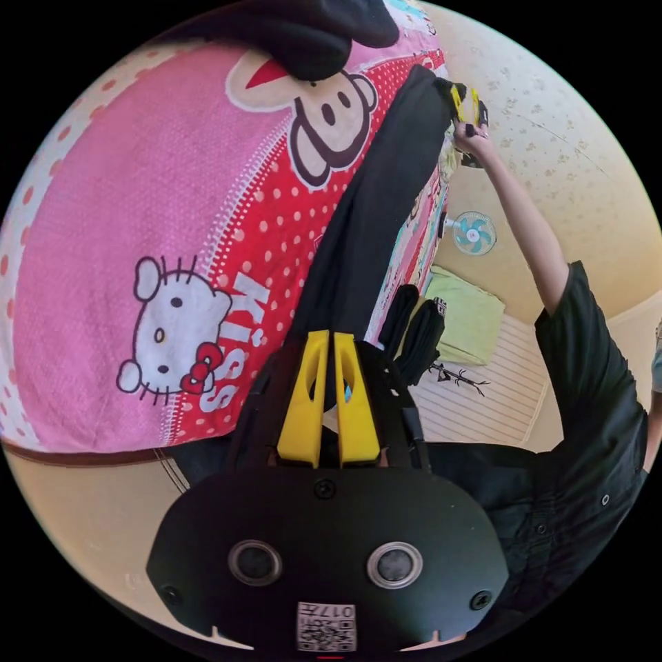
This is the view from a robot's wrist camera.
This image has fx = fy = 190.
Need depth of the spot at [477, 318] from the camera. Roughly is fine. 208 cm.
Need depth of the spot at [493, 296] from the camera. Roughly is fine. 203 cm.
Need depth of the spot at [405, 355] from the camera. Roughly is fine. 65 cm.
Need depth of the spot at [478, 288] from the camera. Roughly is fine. 209 cm.
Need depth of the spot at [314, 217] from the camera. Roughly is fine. 17 cm.
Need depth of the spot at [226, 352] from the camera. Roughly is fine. 13 cm.
